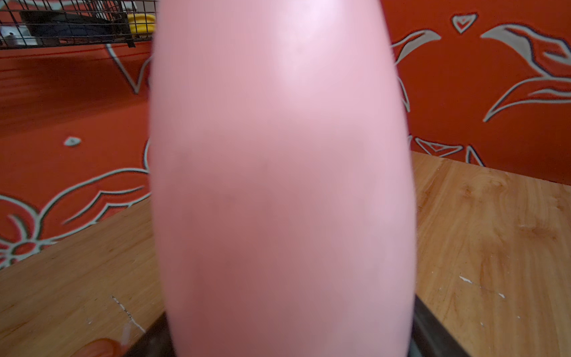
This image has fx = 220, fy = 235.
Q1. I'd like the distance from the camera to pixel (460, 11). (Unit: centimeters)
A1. about 40.1 cm

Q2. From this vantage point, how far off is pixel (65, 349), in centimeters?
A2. about 25.9 cm

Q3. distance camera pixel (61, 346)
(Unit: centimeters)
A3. about 26.3 cm

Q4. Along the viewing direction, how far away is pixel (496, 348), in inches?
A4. about 7.8 in

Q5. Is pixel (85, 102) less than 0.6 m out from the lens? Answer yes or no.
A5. yes

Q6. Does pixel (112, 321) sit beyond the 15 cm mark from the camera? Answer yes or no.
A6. yes

